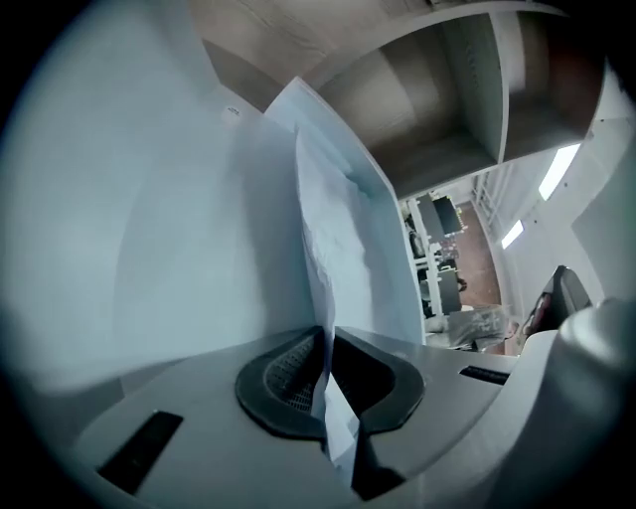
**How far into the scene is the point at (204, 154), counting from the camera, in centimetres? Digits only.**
7.1

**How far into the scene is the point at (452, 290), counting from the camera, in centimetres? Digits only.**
158.5

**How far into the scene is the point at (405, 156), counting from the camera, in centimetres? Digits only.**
28.5

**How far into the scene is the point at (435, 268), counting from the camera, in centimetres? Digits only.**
175.1

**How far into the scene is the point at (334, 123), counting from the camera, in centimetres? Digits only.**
12.8

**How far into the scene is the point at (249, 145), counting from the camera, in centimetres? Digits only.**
9.8

